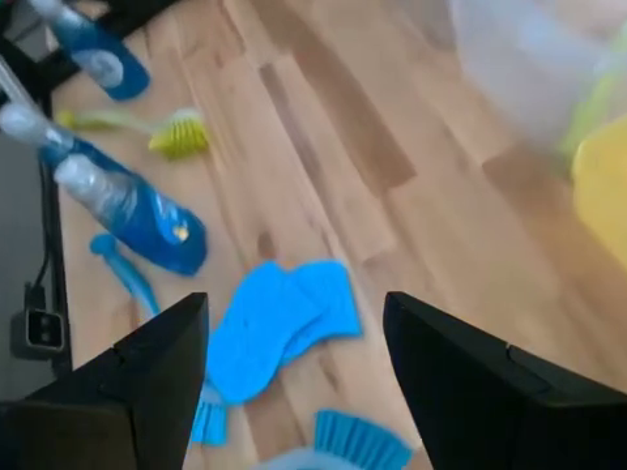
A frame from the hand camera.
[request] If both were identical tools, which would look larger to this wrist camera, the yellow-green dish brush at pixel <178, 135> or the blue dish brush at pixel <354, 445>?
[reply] The blue dish brush
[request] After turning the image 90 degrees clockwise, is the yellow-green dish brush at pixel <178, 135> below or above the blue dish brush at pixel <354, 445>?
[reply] Above
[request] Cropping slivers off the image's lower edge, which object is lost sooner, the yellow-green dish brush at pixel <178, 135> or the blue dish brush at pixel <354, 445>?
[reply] The blue dish brush
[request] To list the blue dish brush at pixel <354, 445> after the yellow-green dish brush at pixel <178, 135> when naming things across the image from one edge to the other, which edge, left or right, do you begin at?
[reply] Left
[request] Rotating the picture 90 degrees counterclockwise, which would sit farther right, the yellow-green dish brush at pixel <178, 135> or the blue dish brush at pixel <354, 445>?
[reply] The blue dish brush
